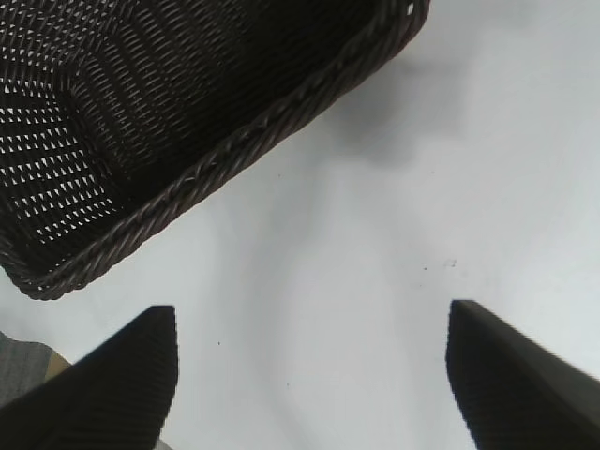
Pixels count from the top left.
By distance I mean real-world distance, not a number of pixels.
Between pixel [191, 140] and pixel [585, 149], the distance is 24 cm.
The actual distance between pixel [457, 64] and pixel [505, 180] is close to 7 cm.
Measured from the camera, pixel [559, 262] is 27 cm away.
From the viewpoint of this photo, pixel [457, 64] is 28 cm away.
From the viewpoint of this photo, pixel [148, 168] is 34 cm away.
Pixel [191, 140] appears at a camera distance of 33 cm.
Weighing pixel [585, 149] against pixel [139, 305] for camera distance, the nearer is pixel [585, 149].
